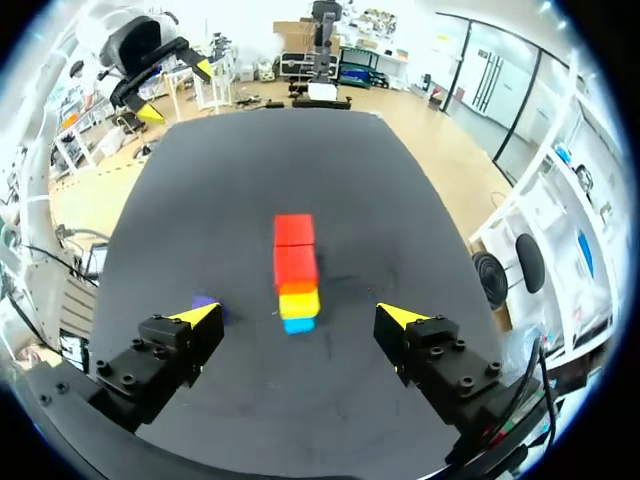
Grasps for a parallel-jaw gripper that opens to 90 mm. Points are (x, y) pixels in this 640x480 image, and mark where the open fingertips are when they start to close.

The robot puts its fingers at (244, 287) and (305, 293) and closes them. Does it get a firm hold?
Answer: No

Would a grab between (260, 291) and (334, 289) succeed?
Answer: Yes

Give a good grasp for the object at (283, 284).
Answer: [[265, 272], [324, 270]]

